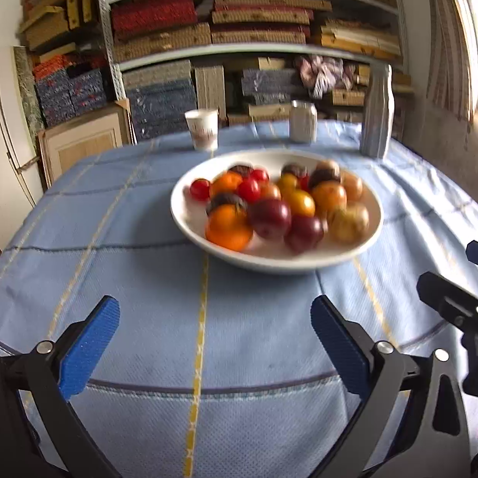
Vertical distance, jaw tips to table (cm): 6.5
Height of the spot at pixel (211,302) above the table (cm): 0.0
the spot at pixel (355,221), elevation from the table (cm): 4.3
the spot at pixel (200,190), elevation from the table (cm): 2.9
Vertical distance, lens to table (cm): 17.5
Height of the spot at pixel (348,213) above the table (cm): 4.6
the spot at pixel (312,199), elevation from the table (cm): 3.8
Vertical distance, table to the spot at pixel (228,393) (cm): 0.0
